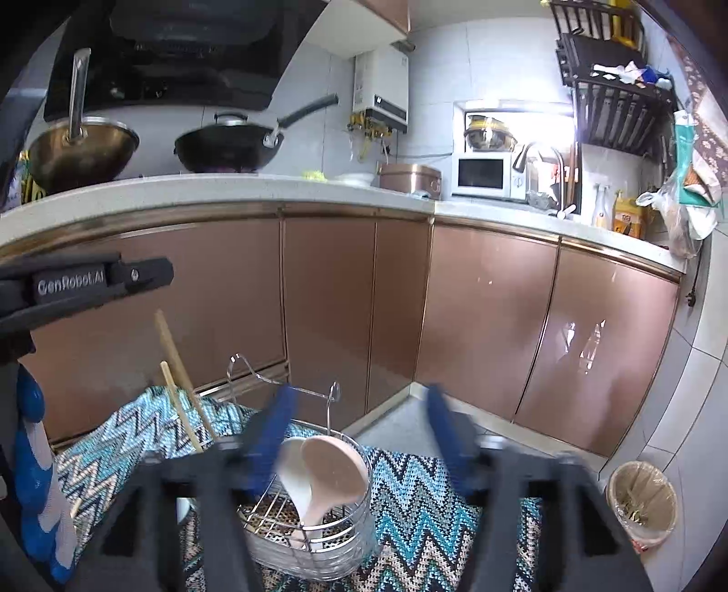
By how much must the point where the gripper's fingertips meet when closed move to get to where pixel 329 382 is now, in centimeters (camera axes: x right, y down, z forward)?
(-8.3, 14.3, 62.2)

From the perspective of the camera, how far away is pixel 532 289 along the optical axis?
747 millimetres

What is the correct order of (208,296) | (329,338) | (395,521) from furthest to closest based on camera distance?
(329,338) > (208,296) > (395,521)

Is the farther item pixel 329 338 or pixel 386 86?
pixel 386 86

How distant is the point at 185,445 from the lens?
0.943 feet

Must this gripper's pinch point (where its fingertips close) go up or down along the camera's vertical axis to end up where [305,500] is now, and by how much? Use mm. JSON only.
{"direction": "down", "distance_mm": 88}

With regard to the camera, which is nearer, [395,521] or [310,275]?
[395,521]

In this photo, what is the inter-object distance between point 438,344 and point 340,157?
100.5 cm

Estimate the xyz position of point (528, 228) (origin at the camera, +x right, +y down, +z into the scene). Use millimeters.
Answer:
(512, -269, 709)

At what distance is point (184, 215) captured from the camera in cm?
36.1

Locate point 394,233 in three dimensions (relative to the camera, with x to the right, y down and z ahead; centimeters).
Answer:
(10.1, -24.2, 78.8)

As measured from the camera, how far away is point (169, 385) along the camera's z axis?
0.166 m

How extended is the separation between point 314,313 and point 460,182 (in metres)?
1.165

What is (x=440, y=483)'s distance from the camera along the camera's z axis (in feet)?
0.879

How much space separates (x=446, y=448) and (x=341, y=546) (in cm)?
12.9

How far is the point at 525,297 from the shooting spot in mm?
768

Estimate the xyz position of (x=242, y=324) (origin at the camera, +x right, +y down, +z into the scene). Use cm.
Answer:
(-22.4, 1.4, 50.6)

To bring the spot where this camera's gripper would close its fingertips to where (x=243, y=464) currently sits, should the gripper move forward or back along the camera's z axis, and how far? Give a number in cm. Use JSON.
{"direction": "back", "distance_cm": 5.5}

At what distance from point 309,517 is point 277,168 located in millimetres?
1193

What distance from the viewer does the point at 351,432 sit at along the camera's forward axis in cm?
90.8

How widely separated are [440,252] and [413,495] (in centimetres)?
83.4

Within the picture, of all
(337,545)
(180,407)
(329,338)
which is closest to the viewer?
(337,545)

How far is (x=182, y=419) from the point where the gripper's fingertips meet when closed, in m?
0.142

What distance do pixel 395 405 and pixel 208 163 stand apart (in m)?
1.078

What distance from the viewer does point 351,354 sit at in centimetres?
79.1

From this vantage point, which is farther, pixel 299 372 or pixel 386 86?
pixel 386 86

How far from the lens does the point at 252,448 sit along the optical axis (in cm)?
7.9
